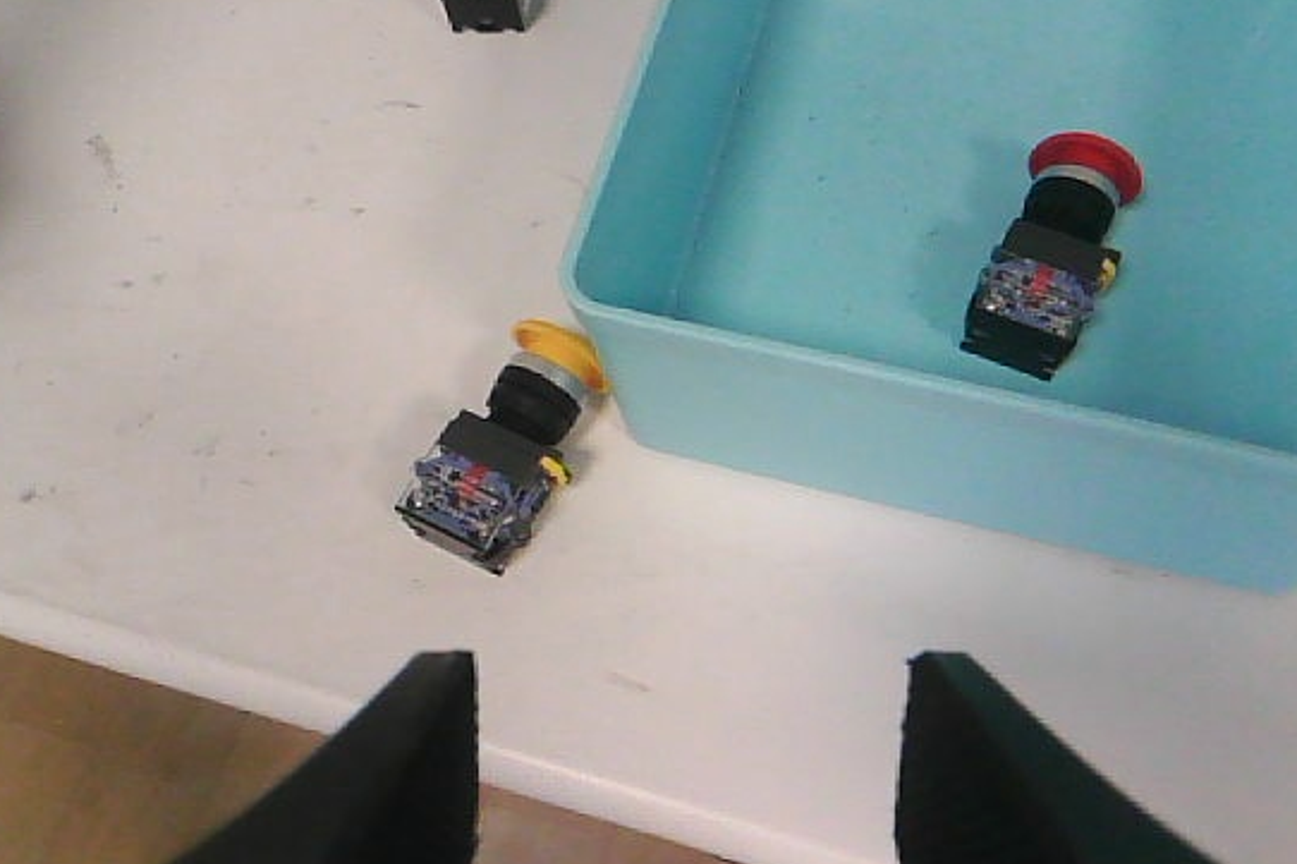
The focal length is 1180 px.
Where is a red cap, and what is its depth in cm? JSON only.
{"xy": [1073, 147], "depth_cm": 40.7}
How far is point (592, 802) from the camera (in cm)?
36.1
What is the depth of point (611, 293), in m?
0.348
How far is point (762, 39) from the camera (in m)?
0.472
